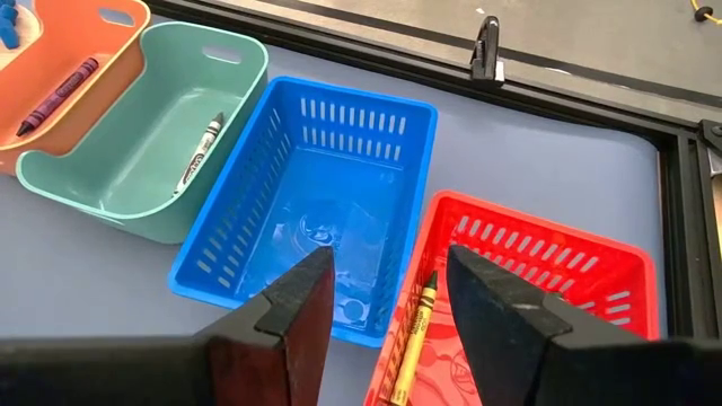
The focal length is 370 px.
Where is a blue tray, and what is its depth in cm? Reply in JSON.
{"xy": [322, 193], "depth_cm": 26.5}
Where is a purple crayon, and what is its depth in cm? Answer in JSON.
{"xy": [56, 96], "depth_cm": 29.2}
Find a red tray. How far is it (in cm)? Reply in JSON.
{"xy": [542, 271], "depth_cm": 21.6}
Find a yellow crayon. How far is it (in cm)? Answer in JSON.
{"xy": [415, 336], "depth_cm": 20.7}
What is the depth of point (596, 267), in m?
0.198
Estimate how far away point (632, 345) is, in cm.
4.4
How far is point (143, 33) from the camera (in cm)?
25.5
